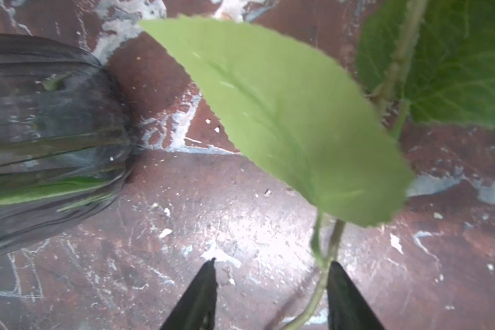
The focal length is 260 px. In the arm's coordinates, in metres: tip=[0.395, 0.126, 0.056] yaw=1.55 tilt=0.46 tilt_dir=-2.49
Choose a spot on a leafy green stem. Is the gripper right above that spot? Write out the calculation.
Leafy green stem: at (338, 230)
Spot straight below the gripper: (295, 223)
Offset right in the picture: about 0.022 m
Offset up in the picture: about 0.000 m
Picture right, in the arm's axes = (cos(yaw), sin(yaw)) = (cos(1.55), sin(1.55)) = (0.021, 1.000)
Picture up, in the arm's axes = (-sin(yaw), cos(yaw)) = (-1.000, 0.021)
Move = offset right * picture right + offset up * picture up = 0.022 * (0.021, 1.000) + 0.000 * (-1.000, 0.021) = (0.000, 0.022) m
Goal = tip + move = (0.395, 0.126) + (0.000, 0.022) = (0.395, 0.148) m
Length of the move = sqrt(0.000^2 + 0.022^2) = 0.022 m
Lined up (within 0.02 m)? 0.022 >= 0.02, so no
